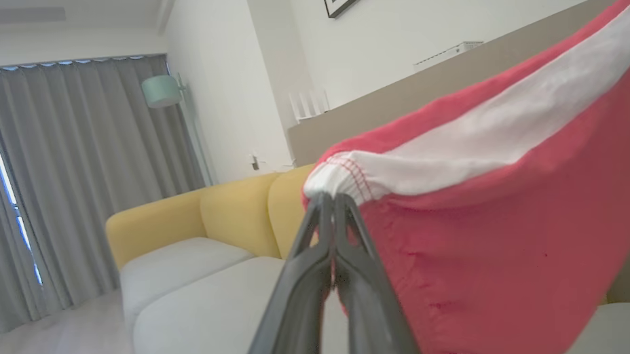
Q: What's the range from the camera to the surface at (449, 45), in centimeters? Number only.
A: 120.7
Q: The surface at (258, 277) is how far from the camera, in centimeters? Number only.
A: 116.3
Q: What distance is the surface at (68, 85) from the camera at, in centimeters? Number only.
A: 296.8
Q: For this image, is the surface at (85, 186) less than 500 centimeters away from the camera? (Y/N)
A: Y
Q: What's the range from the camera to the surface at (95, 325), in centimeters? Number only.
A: 217.8
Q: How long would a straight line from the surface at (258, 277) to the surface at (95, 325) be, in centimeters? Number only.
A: 171.8
